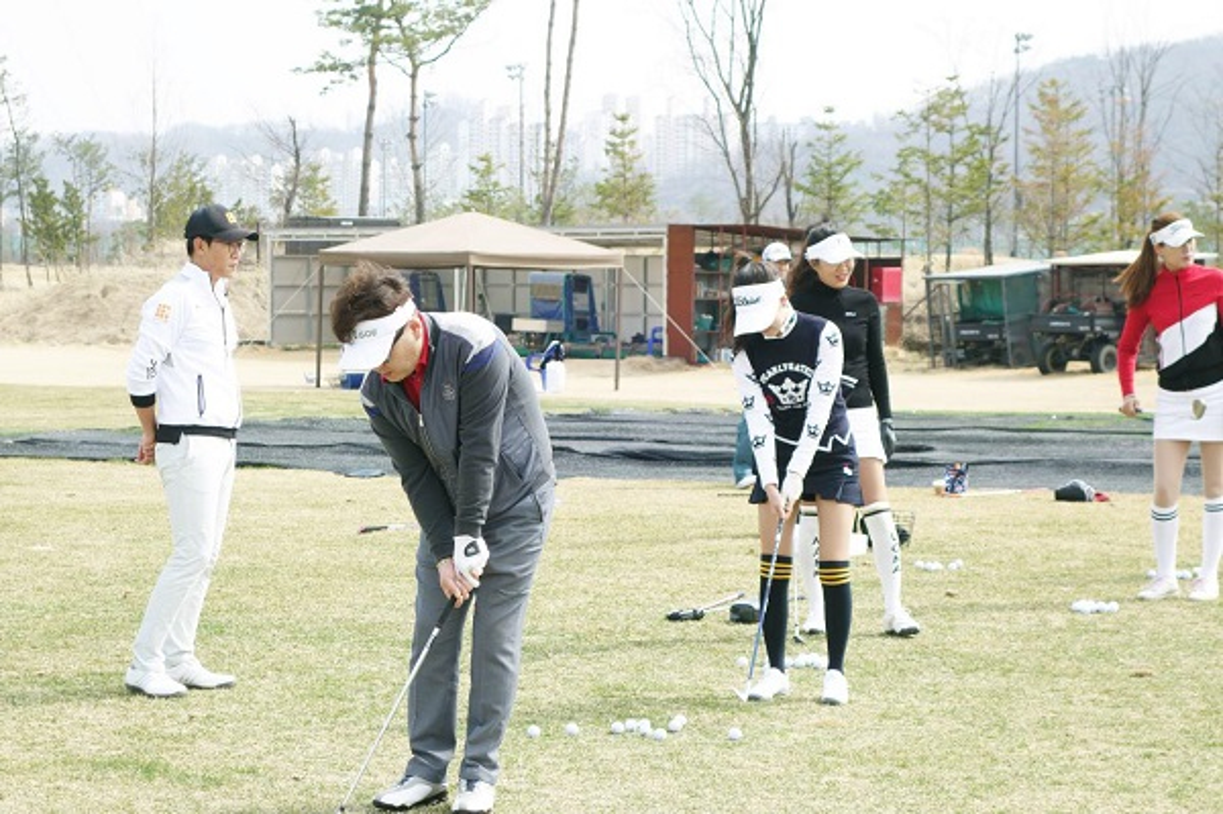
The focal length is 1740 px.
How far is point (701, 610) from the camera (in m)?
8.875
